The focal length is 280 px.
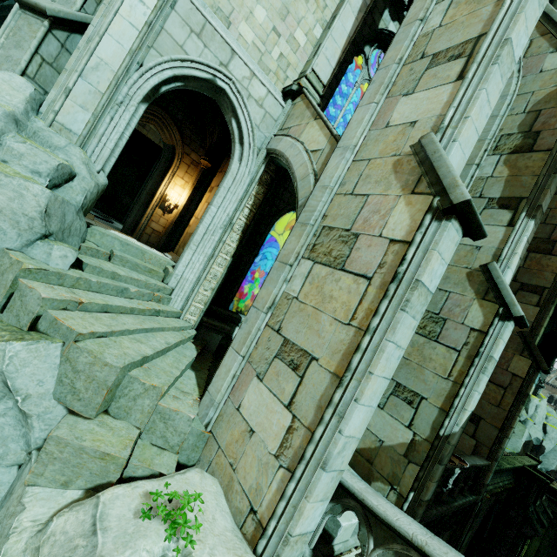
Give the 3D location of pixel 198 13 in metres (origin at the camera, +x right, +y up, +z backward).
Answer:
(-1.79, 5.96, -6.27)

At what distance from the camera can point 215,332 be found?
328 inches

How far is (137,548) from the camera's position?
2.78m

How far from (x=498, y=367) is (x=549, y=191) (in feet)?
22.3

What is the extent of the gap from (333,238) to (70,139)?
17.9 feet

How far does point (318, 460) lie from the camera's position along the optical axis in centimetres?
337

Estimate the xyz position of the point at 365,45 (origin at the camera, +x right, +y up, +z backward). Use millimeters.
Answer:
(3032, 8150, -9750)

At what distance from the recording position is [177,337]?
652cm

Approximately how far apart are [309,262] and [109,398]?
3776mm

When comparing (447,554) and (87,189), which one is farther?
(87,189)

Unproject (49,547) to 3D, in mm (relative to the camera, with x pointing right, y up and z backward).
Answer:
(-2318, -2722, -2814)

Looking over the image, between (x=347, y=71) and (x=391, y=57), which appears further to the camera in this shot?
(x=347, y=71)

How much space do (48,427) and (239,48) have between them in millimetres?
8959

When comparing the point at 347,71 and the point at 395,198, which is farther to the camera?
the point at 347,71

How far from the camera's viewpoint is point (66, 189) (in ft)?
17.6

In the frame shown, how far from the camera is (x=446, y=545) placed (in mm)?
2934

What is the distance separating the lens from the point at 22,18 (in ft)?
17.0

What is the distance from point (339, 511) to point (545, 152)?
893 centimetres

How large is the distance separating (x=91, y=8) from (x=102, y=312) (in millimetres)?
6168

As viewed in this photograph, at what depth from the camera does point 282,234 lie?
13.3m

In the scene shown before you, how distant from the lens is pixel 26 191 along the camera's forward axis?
4.50 m

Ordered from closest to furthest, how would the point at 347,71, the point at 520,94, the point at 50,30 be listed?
the point at 50,30, the point at 520,94, the point at 347,71

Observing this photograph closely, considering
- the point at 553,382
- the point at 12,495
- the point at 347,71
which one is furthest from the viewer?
the point at 553,382
